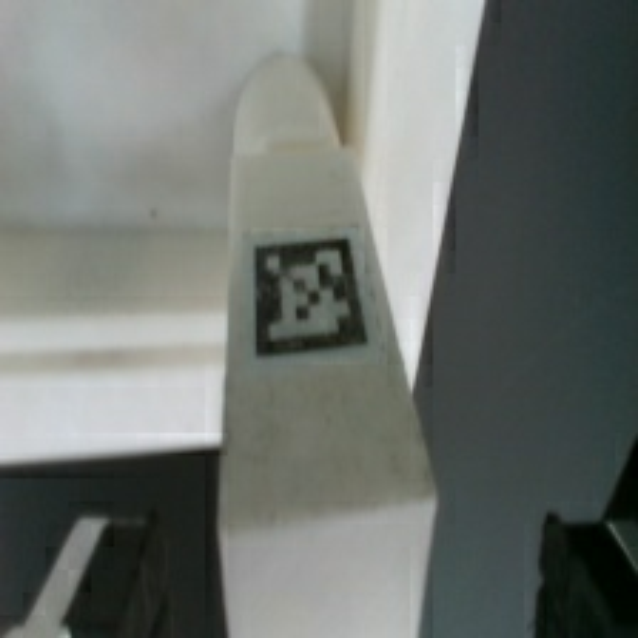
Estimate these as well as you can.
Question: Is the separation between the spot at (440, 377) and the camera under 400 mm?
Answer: yes

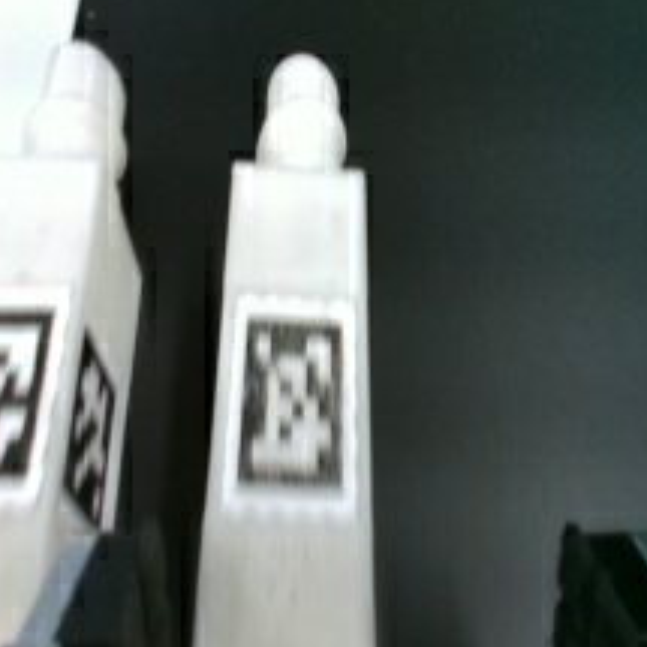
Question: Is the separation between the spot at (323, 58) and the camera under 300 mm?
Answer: yes

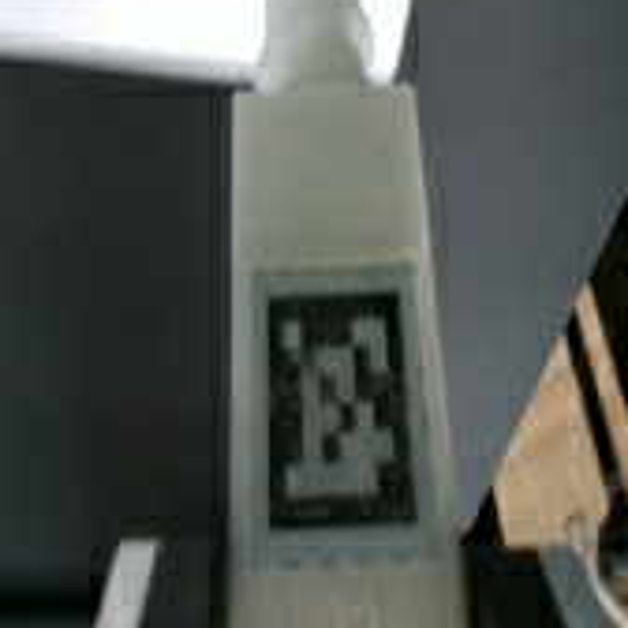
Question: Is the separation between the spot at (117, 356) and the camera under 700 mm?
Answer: yes

